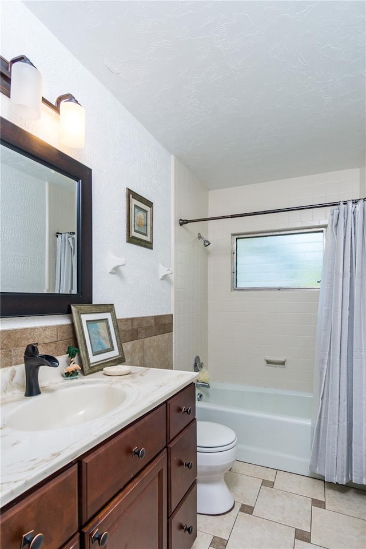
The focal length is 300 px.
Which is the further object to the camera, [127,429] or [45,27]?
[45,27]

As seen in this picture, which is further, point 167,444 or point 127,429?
point 167,444

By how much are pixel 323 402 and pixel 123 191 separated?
6.31 feet

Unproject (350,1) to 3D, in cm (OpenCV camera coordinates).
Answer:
(66, -107, 120)

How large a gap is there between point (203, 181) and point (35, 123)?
6.79 feet

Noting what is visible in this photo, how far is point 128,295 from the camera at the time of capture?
6.13ft

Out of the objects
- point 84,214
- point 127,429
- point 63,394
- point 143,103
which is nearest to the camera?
point 127,429

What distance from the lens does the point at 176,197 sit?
101 inches

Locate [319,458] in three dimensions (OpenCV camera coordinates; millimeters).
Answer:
(921, 1240, 2049)

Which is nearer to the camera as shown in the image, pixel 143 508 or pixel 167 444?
pixel 143 508

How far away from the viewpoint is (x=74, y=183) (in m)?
1.45

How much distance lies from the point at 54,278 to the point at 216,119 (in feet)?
4.77

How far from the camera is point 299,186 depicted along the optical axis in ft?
9.84

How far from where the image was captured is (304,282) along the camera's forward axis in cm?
301

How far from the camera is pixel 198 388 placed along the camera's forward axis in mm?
2787

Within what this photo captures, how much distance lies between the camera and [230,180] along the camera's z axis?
10.2 ft

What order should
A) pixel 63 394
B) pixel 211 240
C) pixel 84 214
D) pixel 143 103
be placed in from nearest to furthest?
pixel 63 394 < pixel 84 214 < pixel 143 103 < pixel 211 240

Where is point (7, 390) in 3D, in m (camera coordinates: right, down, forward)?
(-0.61, 0.41, 1.06)

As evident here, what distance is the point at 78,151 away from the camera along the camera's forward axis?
1.48m

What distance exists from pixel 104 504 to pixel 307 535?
140 cm

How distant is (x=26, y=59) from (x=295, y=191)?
2550 mm

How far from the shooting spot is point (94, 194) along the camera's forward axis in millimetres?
1602

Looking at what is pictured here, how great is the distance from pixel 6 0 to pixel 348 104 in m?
1.79
